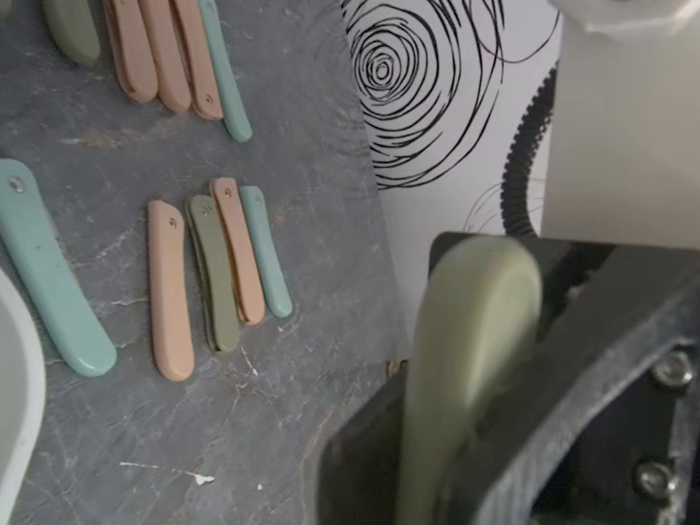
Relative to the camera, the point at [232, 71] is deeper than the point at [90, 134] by 115 mm.
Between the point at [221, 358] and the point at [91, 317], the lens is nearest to the point at [91, 317].
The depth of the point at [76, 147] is 291 mm.
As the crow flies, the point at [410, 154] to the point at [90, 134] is 485 mm.
